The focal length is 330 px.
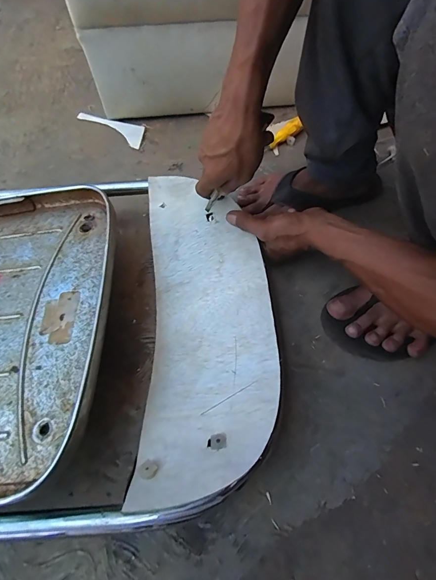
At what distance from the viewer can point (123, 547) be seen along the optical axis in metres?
0.356

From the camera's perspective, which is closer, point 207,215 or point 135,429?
point 135,429

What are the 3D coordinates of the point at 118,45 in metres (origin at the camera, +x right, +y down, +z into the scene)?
(-0.172, -0.426, 0.555)

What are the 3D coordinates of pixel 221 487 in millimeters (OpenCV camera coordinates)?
(3, 176, 307)

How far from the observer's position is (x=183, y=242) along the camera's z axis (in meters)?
0.481

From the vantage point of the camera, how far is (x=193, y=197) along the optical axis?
1.577 ft

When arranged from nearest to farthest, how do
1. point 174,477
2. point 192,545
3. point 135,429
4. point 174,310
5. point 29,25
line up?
point 174,477
point 192,545
point 135,429
point 174,310
point 29,25

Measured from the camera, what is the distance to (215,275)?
0.463 meters

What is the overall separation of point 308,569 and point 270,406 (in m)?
0.160

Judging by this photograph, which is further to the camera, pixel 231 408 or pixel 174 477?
pixel 231 408

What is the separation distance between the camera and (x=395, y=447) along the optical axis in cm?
38.7

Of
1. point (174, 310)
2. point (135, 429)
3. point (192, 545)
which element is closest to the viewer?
point (192, 545)

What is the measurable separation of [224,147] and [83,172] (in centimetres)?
37.8

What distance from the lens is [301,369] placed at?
17.26 inches

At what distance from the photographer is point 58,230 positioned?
0.464 m

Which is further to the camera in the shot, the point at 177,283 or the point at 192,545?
the point at 177,283

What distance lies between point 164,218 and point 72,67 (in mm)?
606

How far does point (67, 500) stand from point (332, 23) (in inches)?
21.69

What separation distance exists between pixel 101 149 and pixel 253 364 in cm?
52.5

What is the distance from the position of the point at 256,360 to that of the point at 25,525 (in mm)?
260

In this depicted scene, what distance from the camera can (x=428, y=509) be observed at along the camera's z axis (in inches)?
13.99

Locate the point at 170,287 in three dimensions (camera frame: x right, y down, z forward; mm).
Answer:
(-67, -5, 472)

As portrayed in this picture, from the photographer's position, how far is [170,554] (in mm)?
354
